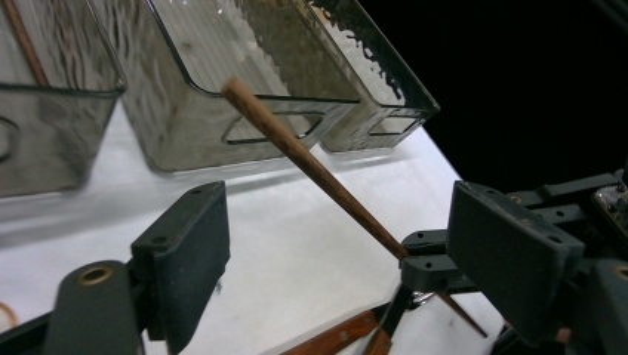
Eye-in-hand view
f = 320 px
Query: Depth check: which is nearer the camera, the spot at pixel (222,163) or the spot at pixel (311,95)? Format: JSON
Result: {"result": "spot at pixel (222,163)"}
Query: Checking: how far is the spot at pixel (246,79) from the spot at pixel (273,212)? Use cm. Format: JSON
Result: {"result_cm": 14.8}
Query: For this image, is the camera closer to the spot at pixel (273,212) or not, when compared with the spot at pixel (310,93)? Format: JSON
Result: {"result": true}
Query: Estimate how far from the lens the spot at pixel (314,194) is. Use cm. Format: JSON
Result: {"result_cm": 28.6}
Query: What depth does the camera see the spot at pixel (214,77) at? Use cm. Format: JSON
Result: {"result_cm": 29.0}
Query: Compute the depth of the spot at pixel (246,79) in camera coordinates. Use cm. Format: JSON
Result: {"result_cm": 31.9}
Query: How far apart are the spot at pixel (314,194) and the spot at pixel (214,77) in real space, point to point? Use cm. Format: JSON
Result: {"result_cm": 14.0}
